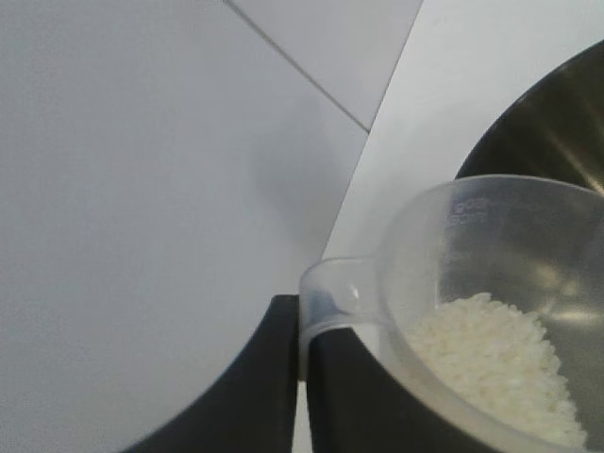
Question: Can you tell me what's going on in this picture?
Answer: A dark gripper is holding a clear plastic container with white, rice-like grains in it, near a dark, shiny, rounded vessel.

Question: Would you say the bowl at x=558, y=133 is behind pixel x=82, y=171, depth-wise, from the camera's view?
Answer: Nope.

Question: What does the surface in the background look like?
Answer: It is a plain, pale grey-white surface with a thin dark line across part of it.

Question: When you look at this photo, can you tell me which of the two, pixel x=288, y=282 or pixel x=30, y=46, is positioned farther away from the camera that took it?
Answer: pixel x=288, y=282

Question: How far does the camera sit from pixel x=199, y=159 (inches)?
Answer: 14.0

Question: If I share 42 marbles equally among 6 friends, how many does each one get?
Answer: Each friend gets 7 marbles.

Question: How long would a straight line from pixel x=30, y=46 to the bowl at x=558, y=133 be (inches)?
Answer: 11.6

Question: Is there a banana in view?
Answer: No, there isn't.

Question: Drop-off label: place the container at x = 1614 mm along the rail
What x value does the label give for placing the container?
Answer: 1614 mm

